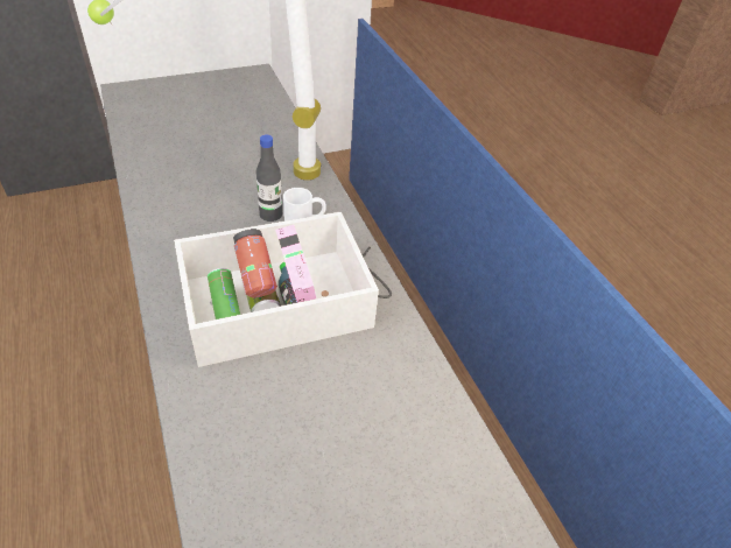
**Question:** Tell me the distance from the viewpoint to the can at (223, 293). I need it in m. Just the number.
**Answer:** 1.24

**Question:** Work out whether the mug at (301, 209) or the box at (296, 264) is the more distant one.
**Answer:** mug

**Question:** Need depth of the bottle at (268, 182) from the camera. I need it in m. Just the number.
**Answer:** 1.43

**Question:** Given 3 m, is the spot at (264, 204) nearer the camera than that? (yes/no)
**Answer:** Yes

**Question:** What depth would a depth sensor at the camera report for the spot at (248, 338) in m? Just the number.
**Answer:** 1.18

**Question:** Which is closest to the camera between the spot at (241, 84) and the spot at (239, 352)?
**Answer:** spot at (239, 352)

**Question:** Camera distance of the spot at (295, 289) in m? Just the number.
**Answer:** 1.15

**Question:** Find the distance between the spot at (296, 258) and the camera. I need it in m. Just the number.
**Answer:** 1.18

